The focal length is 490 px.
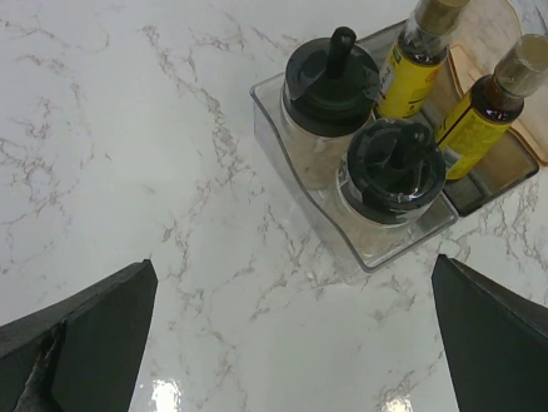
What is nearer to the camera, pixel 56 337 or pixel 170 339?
pixel 56 337

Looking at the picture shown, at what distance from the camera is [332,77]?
0.986 feet

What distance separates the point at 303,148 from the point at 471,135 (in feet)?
0.390

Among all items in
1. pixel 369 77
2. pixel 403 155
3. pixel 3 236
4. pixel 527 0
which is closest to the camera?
pixel 403 155

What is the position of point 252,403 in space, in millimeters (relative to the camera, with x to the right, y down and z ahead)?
(-15, 139, 344)

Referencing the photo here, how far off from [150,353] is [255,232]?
0.118 m

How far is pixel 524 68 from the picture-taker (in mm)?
276

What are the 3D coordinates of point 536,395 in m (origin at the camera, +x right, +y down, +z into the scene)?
(0.045, 0.032, 0.081)

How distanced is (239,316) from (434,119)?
0.243 m

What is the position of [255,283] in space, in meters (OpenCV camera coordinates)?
(-0.013, 0.059, 0.374)

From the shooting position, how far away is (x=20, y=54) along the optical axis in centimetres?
43.2

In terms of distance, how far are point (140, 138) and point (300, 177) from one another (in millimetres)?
140

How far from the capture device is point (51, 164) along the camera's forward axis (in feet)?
1.305

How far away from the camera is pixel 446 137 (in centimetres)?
36.0

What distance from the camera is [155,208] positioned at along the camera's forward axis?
0.390 metres

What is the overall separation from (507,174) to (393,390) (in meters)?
0.192

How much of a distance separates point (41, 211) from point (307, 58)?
0.234m

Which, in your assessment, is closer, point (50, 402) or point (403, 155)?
point (50, 402)

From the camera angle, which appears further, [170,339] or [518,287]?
[518,287]

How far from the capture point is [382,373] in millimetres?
356

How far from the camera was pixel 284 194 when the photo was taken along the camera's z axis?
0.402 metres

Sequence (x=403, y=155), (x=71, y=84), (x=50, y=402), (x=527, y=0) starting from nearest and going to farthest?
(x=50, y=402), (x=403, y=155), (x=71, y=84), (x=527, y=0)

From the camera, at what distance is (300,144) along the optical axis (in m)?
0.335
